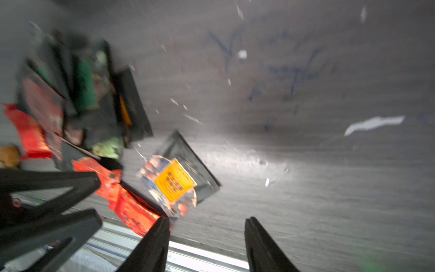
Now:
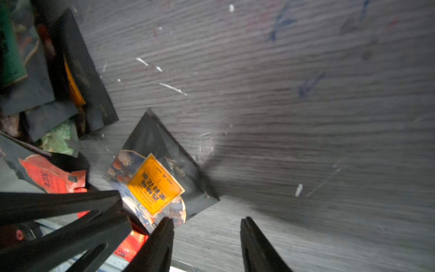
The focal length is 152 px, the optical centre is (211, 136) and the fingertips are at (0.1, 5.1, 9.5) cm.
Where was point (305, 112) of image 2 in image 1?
[268, 138]
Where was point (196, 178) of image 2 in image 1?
[204, 175]
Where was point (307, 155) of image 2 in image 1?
[270, 161]
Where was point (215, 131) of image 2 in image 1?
[218, 146]
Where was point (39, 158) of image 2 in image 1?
[89, 160]
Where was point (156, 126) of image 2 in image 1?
[180, 141]
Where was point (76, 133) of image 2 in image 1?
[123, 143]
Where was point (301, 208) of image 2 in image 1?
[269, 193]
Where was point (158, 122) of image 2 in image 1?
[181, 138]
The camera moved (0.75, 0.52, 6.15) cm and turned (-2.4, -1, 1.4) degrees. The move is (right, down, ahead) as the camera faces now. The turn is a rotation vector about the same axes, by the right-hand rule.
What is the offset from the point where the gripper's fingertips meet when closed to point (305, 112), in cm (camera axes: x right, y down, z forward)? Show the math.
In image 1: (268, 138)
Lens distortion: small
Without the rotation = (268, 138) rotated by (2.4, 1, -1.4) degrees = (271, 130)
Parallax in x = 271 - 305 = -34 px
Pixels from centre = 271 - 211 = 60 px
Depth = (focal length * move right - pixels from centre * move ahead) / parallax = (152 * 0.75 - 60 * 6.15) / (-34) = (114 - 369) / (-34) = -255 / (-34) = 7.5 cm
Right of the camera = (x - centre x) * depth / focal length = (305 - 211) * 7.5 / 152 = 4.6 cm
Down from the camera = (y - centre y) * depth / focal length = (112 - 136) * 7.5 / 152 = -1.2 cm
From the fingertips = (right, down, depth) - fingertips = (4.6, -1.2, 7.5) - (0.1, 5.1, 9.5) = (4.5, -6.3, -2.0) cm
Would closing now pinch that exact spot? no
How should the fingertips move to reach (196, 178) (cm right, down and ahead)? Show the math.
In image 1: (204, 175)
Lens distortion: small
Without the rotation = (204, 175) rotated by (2.4, 1, -1.4) degrees = (208, 168)
Parallax in x = 208 - 196 = 12 px
Pixels from centre = 208 - 211 = -3 px
Depth = (focal length * move right - pixels from centre * move ahead) / parallax = (152 * 0.75 - (-3) * 6.15) / 12 = (114 - (-18.45)) / 12 = 132.45 / 12 = 11.0 cm
Right of the camera: about -1.1 cm
Down from the camera: about 2.8 cm
From the fingertips = (right, down, depth) - fingertips = (-1.1, 2.8, 11.0) - (0.1, 5.1, 9.5) = (-1.2, -2.3, 1.5) cm
Would closing now pinch that exact spot? no
